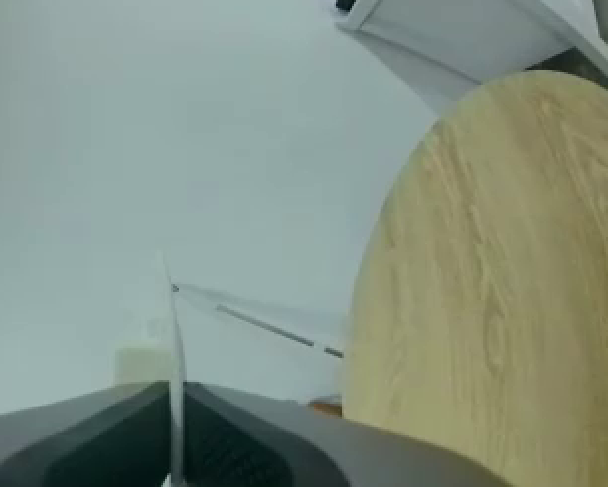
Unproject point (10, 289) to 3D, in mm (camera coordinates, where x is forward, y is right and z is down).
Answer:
(773, -1108, 194)

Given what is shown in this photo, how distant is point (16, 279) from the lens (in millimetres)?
776

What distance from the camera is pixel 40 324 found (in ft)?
2.701

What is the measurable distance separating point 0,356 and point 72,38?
1.386m

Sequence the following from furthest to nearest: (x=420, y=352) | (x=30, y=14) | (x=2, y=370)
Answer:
(x=2, y=370)
(x=30, y=14)
(x=420, y=352)

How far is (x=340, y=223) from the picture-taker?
100.7 centimetres

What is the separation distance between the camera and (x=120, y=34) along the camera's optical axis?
752 millimetres

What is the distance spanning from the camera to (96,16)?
2.351ft

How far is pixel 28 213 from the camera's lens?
29.84 inches

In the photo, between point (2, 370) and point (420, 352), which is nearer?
point (420, 352)

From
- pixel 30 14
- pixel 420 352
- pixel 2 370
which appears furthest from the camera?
pixel 2 370

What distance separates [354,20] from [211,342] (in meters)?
1.163

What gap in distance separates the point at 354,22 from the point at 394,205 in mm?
680

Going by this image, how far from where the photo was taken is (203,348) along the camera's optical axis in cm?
97.2

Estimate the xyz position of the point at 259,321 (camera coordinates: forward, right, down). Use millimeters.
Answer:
(999, -141, 263)

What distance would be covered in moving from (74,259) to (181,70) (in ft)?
2.491

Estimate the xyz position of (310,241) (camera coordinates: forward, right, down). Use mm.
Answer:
(994, 23, -6)

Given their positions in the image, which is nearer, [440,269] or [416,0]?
[440,269]

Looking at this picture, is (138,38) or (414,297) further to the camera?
(138,38)

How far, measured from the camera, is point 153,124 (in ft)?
2.717

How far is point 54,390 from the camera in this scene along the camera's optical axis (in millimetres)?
872

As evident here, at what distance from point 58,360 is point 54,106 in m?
1.011

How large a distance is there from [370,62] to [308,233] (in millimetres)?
600
